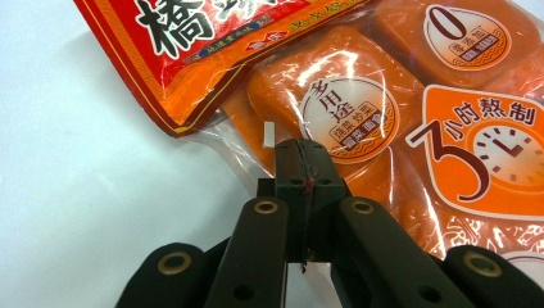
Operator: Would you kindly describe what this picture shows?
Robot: A black gripper reaches towards shiny red and orange food packages with Chinese writing, lying on a pale surface.
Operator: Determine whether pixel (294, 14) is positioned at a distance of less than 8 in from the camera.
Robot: Yes.
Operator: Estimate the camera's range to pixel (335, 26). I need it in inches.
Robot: 4.6 in.
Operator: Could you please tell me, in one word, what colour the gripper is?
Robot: Black
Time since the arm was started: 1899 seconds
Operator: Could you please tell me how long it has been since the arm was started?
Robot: 1899 seconds
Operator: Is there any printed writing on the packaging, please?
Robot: Yes, there is printed writing on the packaging.
